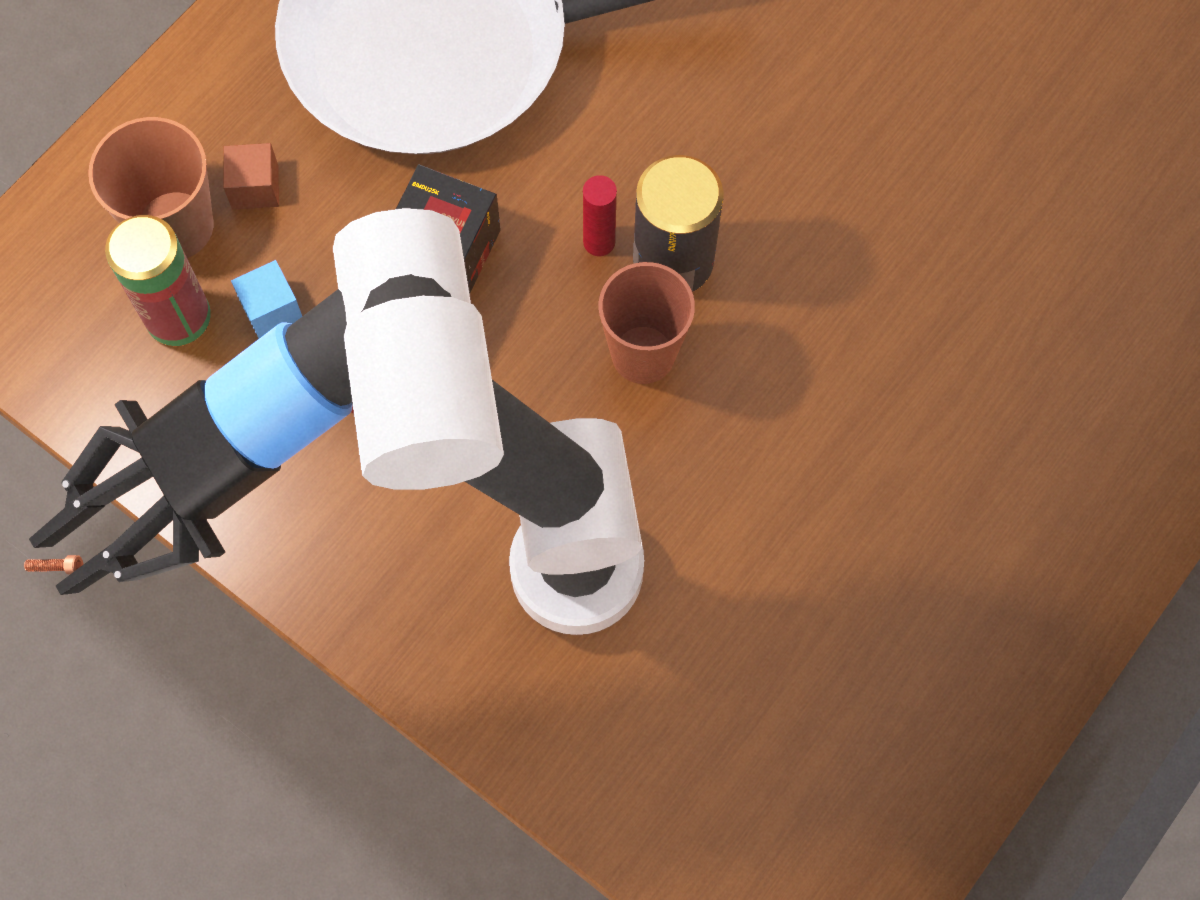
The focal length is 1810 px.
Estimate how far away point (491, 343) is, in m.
1.454
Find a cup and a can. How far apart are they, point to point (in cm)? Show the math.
Cup: pixel (645, 319), depth ≈ 144.5 cm
Can: pixel (158, 279), depth ≈ 133.7 cm
Gap across the image ≈ 36.3 cm
Depth gap = 144.5 - 133.7 = 10.8 cm
Total distance = √(gap across the image² + depth gap²) = √(36.3² + 10.8²) = 37.9 cm
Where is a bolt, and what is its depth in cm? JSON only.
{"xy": [54, 564], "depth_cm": 116.5}
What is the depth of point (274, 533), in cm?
140.0
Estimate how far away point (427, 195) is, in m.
1.425
